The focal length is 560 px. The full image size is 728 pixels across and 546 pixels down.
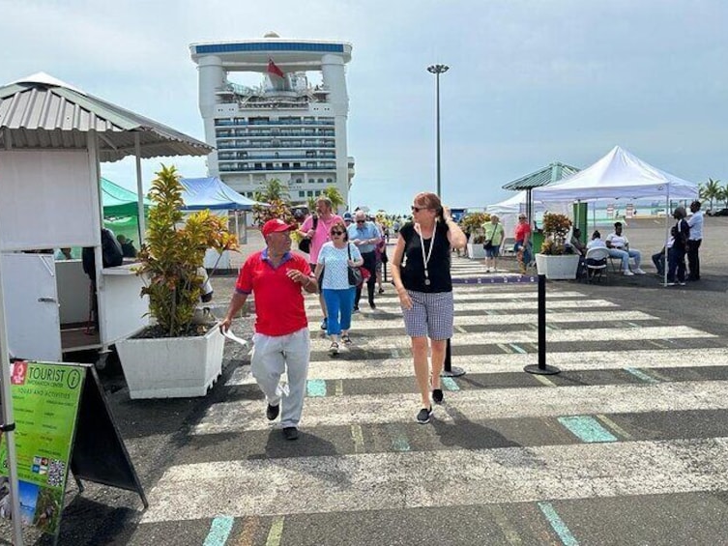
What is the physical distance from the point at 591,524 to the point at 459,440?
4.32 feet

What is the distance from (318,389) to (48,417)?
2.86 meters

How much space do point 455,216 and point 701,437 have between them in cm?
4486

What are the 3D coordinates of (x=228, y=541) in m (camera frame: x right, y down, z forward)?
(-0.73, 1.46, 3.07)

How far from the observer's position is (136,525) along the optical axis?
3.27m

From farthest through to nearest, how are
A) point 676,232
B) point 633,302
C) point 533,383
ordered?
point 676,232
point 633,302
point 533,383

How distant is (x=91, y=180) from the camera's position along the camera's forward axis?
6935 mm

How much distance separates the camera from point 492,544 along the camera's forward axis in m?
2.98

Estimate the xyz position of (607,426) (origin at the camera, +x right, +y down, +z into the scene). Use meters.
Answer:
(1.97, 1.24, 4.53)

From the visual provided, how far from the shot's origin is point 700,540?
2961mm

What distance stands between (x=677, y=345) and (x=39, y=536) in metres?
7.06

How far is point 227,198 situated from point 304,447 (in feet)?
57.2

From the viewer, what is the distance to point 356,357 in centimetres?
697

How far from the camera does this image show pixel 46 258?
19.9ft

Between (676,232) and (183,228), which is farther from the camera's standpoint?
(676,232)

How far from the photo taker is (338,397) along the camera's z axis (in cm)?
545

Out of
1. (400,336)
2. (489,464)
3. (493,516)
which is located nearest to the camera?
(493,516)

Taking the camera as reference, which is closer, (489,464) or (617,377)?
(489,464)

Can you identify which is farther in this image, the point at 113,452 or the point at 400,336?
the point at 400,336

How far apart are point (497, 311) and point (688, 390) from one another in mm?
4800

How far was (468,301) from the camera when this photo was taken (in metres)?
11.4

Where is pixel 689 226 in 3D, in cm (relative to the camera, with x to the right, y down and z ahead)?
(770, -109, 1319)

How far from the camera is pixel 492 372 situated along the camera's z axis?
6.14 m
